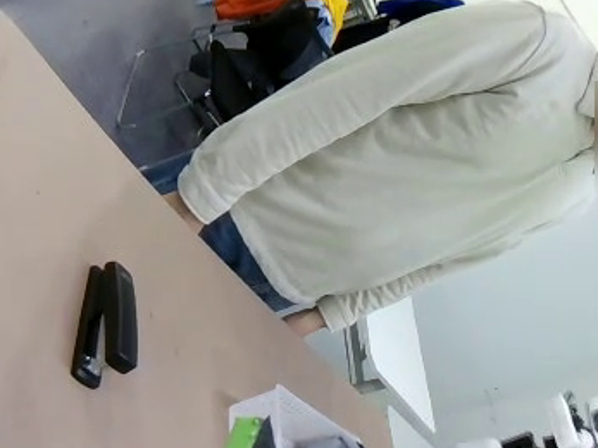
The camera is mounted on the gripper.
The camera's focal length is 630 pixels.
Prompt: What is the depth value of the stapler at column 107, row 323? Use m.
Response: about 0.541 m

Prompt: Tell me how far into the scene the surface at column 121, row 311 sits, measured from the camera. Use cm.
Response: about 54.7 cm

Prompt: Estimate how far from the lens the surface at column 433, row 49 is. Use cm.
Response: about 80.6 cm

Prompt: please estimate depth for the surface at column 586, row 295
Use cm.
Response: about 280.6 cm

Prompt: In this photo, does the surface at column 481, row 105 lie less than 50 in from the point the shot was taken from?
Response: yes

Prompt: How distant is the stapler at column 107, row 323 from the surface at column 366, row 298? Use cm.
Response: about 63.7 cm

